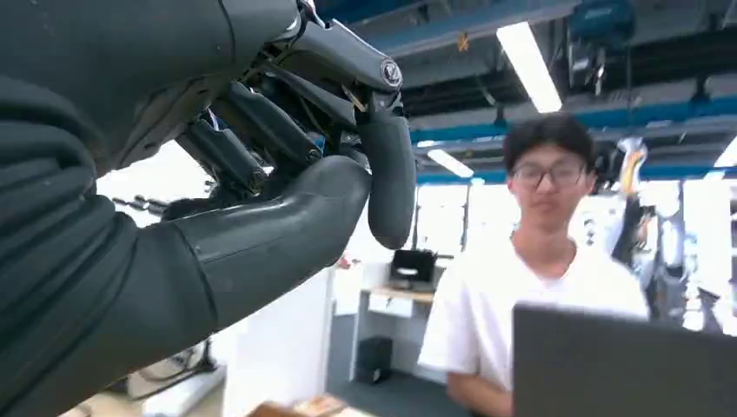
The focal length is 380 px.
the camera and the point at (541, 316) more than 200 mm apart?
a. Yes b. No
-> a
